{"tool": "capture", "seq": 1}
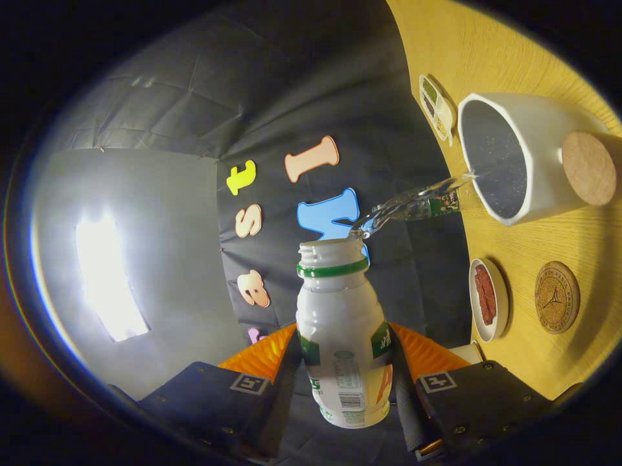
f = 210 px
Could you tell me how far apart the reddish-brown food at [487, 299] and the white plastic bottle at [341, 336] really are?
36.0 centimetres.

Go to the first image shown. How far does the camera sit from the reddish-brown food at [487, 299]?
26.9 centimetres.

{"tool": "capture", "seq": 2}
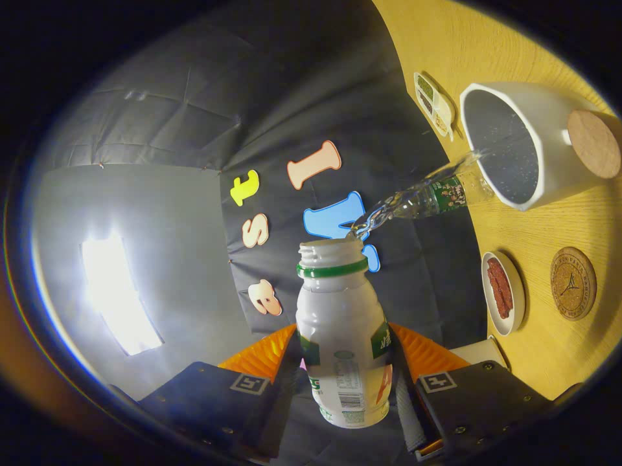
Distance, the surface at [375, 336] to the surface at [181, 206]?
149.8 centimetres.

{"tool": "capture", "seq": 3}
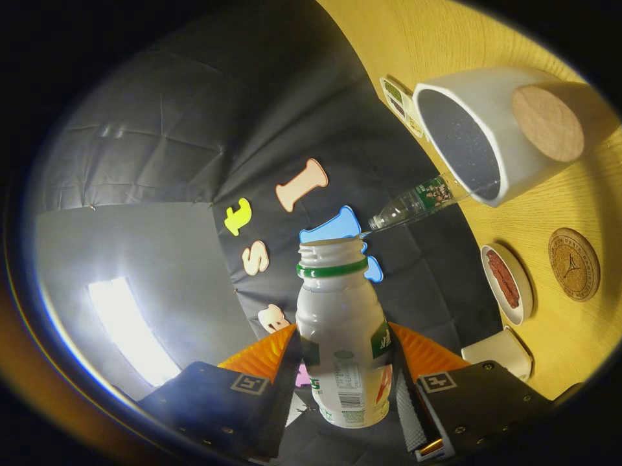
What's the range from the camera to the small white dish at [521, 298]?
16.5 centimetres.

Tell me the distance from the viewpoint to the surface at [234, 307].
131.5 centimetres.

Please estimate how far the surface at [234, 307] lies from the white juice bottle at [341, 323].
143.6 centimetres.

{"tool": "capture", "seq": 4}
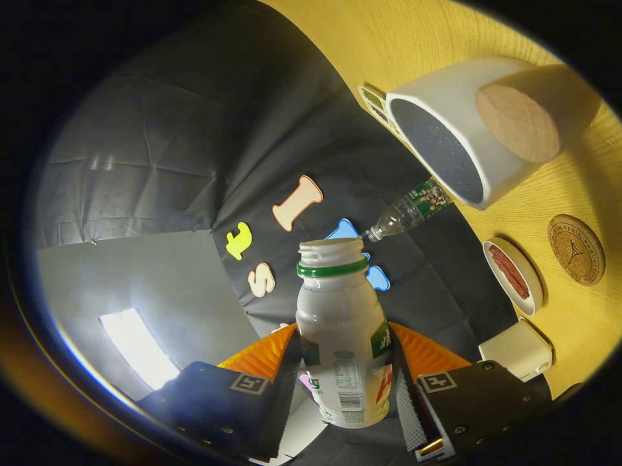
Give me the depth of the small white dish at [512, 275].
24.0 centimetres.

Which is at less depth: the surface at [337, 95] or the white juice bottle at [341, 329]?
The white juice bottle at [341, 329].

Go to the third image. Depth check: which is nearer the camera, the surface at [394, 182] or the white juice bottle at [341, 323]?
The white juice bottle at [341, 323].

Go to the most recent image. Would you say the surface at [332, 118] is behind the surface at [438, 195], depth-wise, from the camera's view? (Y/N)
Y.

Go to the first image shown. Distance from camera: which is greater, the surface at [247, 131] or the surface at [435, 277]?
The surface at [247, 131].

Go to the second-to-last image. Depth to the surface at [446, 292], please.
60.2 centimetres.

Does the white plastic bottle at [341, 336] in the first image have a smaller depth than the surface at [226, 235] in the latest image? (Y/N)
Y.

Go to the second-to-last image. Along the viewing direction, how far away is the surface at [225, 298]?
130.6 centimetres.

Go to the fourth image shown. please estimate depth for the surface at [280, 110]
73.7 centimetres.

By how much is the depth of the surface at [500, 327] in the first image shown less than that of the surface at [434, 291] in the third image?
43.1 centimetres.

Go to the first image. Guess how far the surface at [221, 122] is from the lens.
87.5 centimetres.

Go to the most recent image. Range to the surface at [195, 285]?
124.6 centimetres.

